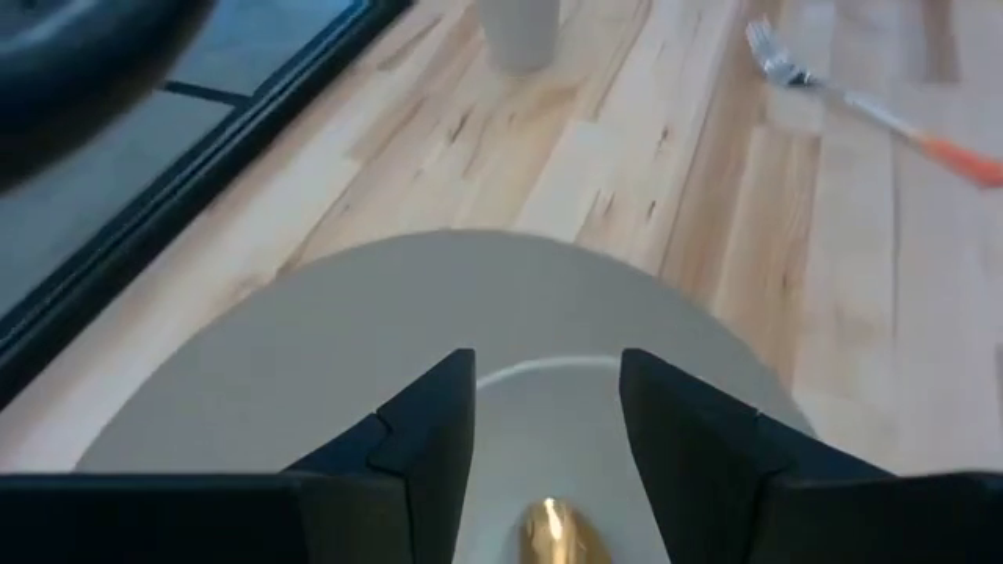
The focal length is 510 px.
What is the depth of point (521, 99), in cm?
41.8
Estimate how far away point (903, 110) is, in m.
0.362
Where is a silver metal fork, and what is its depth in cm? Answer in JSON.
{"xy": [789, 75], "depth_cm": 39.8}
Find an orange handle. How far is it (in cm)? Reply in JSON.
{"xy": [977, 166], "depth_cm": 32.0}
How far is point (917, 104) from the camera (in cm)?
36.4
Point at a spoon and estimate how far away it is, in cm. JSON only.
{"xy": [558, 539], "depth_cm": 21.1}
